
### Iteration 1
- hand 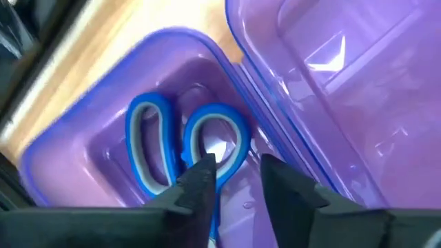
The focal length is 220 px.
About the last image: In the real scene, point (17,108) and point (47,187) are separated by 6.0 cm, point to point.
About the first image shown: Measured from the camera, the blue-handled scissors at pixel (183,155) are 13.0 cm away.

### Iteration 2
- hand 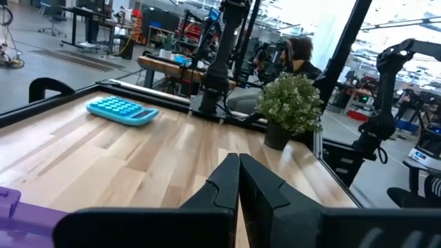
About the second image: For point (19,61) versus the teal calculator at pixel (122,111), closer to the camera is the teal calculator at pixel (122,111).
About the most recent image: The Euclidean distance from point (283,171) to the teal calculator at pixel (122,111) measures 42.9 cm.
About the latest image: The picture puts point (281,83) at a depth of 61.7 cm.
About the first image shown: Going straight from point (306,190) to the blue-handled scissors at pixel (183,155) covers 7.9 cm.
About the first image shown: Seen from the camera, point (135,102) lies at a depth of 12.8 cm.
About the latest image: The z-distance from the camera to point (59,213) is 27.0 cm.
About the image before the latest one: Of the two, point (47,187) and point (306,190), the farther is point (47,187).
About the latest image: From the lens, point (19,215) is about 25.4 cm away.
